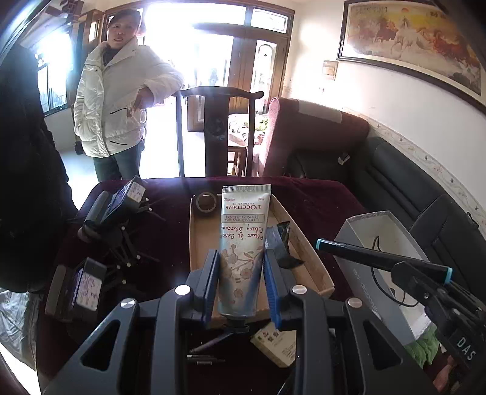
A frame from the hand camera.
For the log: distance between the hand cream tube at (245,203) and the cardboard tray at (311,275)?
[1] 0.246 m
[2] 0.961 m
[3] 0.125 m
[4] 0.487 m
[1]
Tell me if the hand cream tube at (245,203) is wider than 0.017 m.
[1] Yes
[2] No
[1]
Which is nearer in depth, the cardboard tray at (311,275) or the hand cream tube at (245,203)?
[1] the hand cream tube
[2] the cardboard tray
[1]
